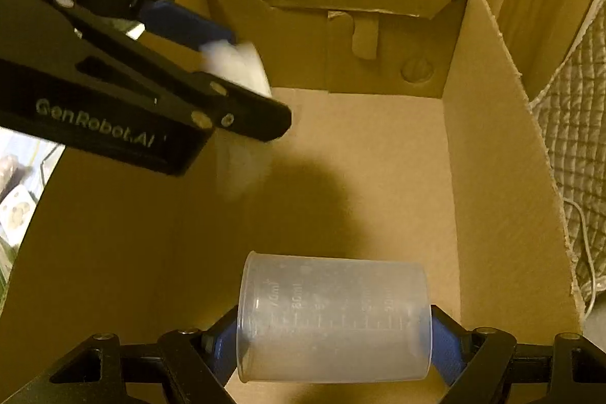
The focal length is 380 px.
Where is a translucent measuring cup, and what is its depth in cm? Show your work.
Location: (313, 318)
Edge pixels: (238, 316), (431, 319)
Span in pixels = √((431 − 238)² + (319 − 316)²) = 193 px
True span ≈ 6.3 cm
Depth = focal length × true span ÷ span in pixels = 380 × 6.3 ÷ 193 = 12.4 cm
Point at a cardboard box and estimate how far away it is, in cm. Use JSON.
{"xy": [412, 154], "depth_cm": 30.5}
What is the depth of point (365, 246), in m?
0.263
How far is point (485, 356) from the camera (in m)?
0.083
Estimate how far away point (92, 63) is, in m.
0.076
